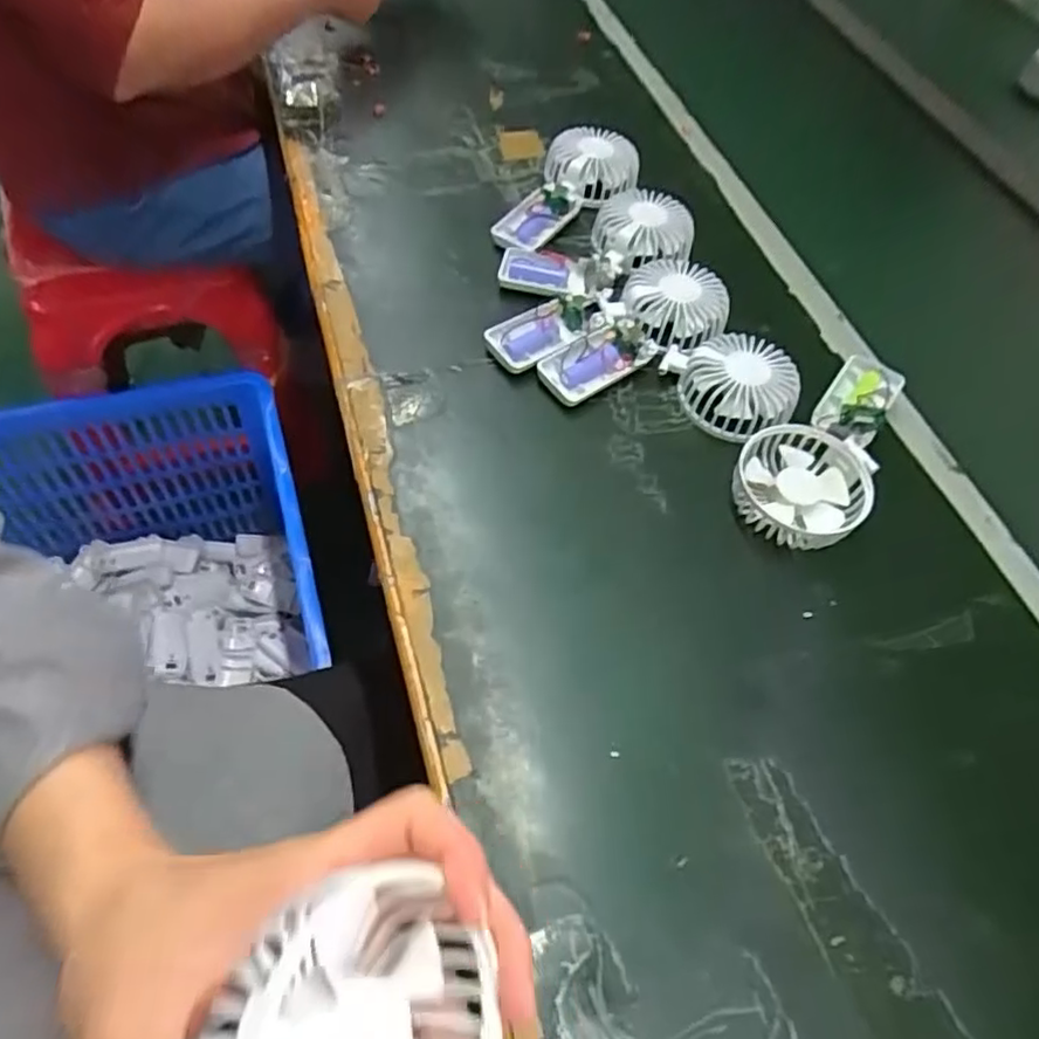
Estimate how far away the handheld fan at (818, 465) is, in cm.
53.7
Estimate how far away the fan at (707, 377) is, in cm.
56.1
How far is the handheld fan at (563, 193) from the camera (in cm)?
66.8
